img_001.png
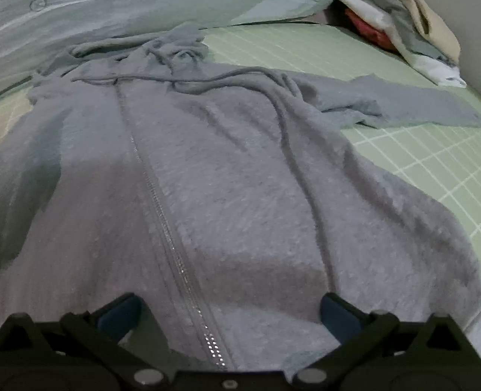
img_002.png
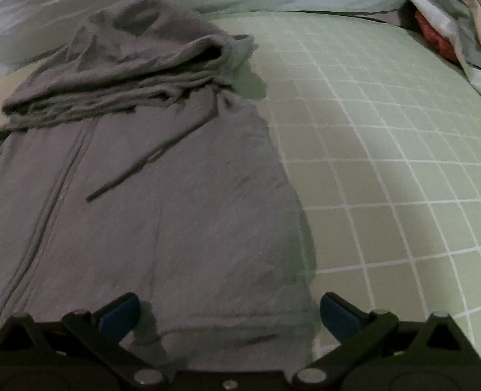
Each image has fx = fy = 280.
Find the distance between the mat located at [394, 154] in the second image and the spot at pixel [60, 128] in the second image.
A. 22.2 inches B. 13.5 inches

B. 13.5 inches

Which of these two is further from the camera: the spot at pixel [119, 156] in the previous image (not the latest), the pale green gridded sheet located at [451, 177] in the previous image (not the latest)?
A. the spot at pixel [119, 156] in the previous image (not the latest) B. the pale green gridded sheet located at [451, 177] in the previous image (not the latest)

B. the pale green gridded sheet located at [451, 177] in the previous image (not the latest)

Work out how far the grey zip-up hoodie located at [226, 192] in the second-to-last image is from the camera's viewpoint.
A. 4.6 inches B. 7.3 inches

B. 7.3 inches

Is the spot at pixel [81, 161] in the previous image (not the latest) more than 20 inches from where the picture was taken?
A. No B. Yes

A. No

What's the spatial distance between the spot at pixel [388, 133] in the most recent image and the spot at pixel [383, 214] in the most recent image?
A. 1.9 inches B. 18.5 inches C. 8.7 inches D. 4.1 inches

D. 4.1 inches

